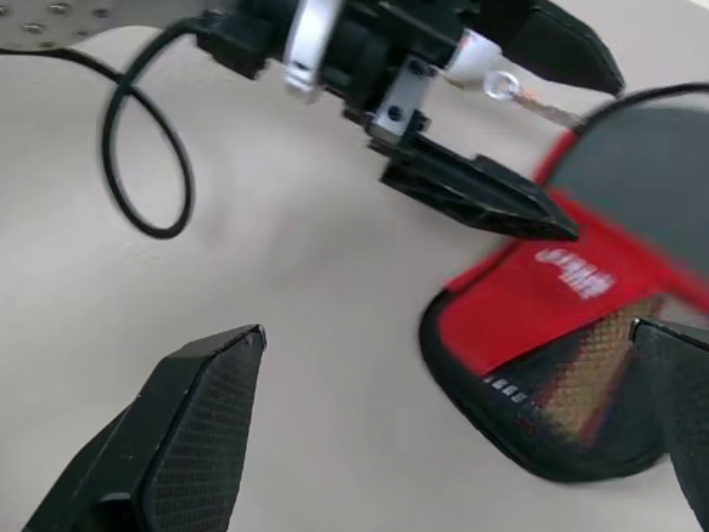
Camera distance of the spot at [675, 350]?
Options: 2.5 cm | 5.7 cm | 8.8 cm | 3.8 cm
8.8 cm

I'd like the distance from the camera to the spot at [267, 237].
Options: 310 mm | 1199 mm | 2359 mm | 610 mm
310 mm

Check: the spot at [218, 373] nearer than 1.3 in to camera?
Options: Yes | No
No

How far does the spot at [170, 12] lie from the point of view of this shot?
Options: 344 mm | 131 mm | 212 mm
212 mm

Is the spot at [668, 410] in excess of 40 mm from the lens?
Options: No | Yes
Yes

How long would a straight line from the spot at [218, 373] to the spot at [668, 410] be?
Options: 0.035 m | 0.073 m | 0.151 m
0.073 m

